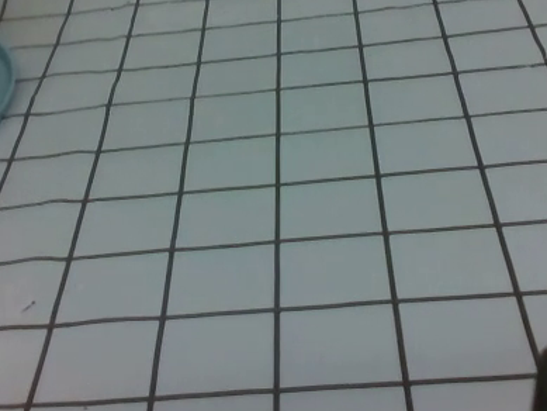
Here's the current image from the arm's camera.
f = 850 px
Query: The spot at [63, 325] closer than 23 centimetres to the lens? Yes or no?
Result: No
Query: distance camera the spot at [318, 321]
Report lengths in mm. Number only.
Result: 316
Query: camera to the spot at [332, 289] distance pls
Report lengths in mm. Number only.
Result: 327
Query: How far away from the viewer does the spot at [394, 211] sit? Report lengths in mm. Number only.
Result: 354
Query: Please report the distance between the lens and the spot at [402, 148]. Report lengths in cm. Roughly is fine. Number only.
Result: 38
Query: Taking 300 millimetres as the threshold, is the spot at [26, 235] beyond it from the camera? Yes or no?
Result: Yes
